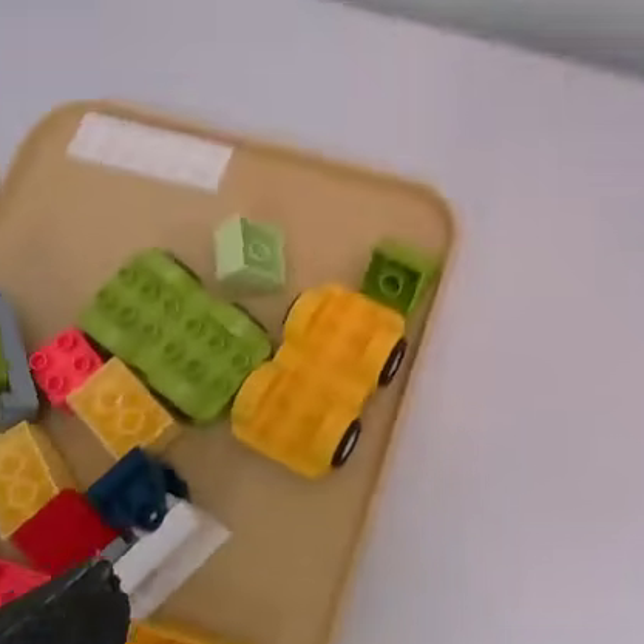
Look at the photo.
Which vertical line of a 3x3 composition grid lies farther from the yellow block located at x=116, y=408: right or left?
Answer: right
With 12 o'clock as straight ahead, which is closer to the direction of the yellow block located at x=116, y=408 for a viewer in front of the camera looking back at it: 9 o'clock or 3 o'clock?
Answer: 3 o'clock
